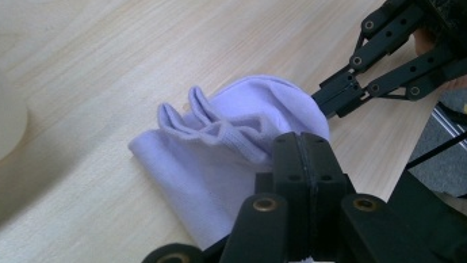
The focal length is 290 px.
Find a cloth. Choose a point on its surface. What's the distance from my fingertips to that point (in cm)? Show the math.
Where the fingertips would meet: at (294, 158), depth ≈ 11.4 cm
Cloth: at (202, 155), depth ≈ 13.5 cm
Ahead = object depth - fingertip depth = 13.5 - 11.4 = 2.1 cm
Right of the fingertips ≈ -4.0 cm
Down from the fingertips ≈ 0.0 cm
Distance = √(ahead² + right² + down²) = √(2.1² + (-4.0)² + 0.0²) = 4.5 cm
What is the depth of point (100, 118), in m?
0.159
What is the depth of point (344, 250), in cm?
7.4
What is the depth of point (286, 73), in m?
0.217
